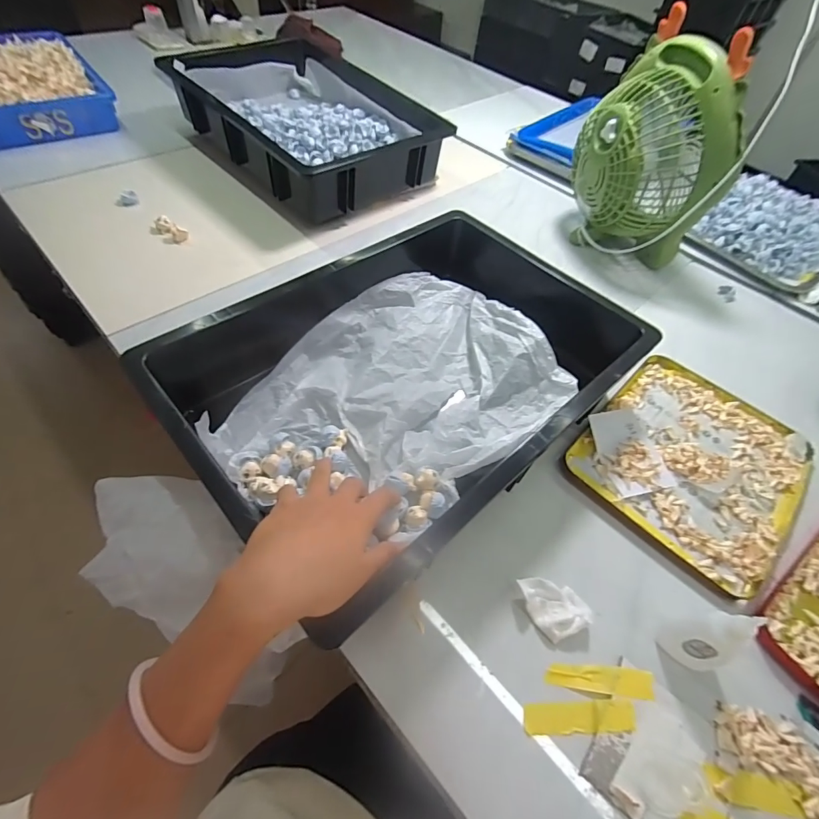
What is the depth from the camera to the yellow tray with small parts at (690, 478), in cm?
46.1
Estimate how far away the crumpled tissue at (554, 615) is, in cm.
36.3
